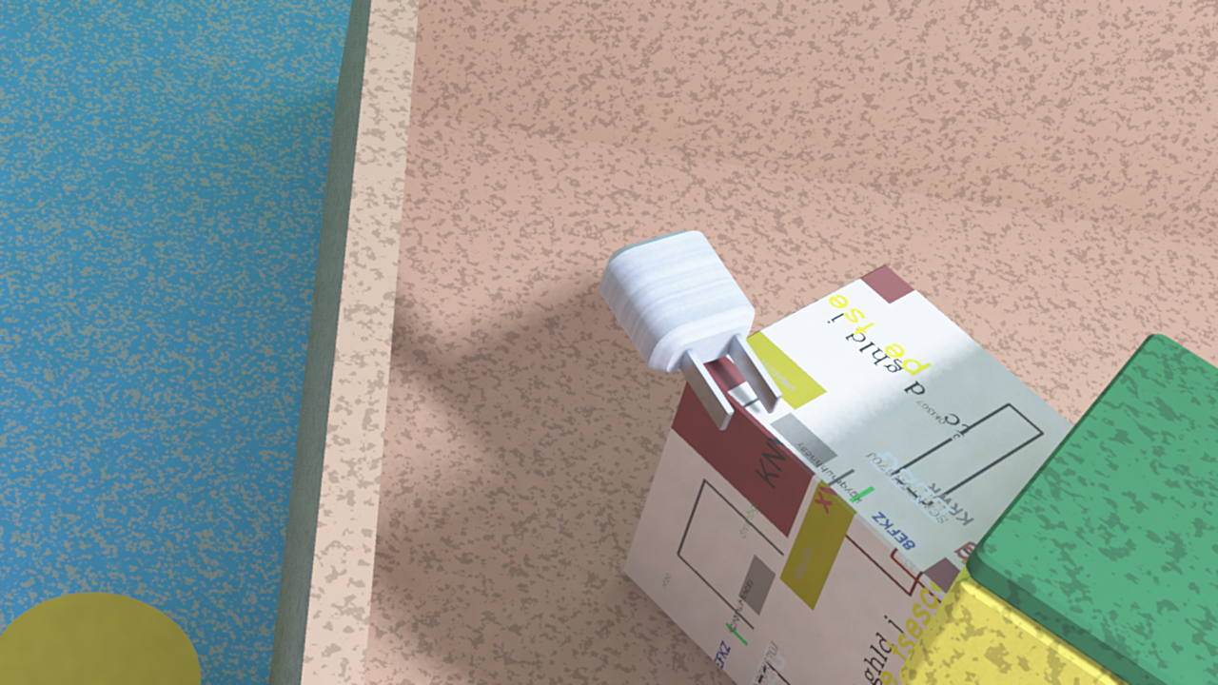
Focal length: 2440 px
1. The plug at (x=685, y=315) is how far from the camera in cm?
52.2
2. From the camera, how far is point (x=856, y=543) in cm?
51.7
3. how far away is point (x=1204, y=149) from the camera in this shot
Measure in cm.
70.0
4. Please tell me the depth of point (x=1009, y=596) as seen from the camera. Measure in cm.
43.0
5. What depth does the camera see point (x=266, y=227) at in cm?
64.8
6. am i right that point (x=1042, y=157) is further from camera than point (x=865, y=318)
yes
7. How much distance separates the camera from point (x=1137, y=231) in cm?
72.1
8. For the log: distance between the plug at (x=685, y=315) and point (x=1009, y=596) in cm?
11.8
